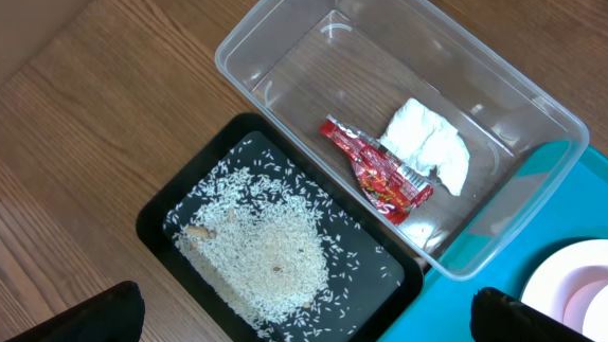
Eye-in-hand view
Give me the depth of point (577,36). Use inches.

About 16.5 inches

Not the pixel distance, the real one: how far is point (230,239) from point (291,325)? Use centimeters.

About 11.9 centimeters

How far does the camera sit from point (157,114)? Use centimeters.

About 44.2 centimeters

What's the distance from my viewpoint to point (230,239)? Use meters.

About 0.401 meters

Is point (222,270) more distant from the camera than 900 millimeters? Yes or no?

No

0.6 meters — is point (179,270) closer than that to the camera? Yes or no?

Yes

